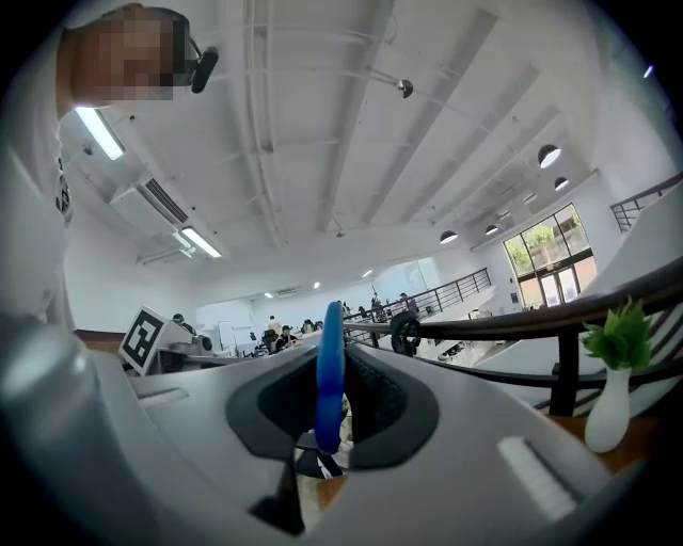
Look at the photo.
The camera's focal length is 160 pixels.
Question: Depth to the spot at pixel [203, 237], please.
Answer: roughly 232.1 centimetres

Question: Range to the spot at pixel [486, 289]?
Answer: roughly 535.1 centimetres

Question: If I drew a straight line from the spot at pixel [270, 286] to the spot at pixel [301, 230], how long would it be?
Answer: roughly 181.2 centimetres

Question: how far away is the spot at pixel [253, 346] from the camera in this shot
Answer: roughly 592.4 centimetres

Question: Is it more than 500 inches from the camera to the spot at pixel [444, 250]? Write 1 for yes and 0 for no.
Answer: 0

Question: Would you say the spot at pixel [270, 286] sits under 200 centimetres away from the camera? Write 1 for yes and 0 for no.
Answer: 0

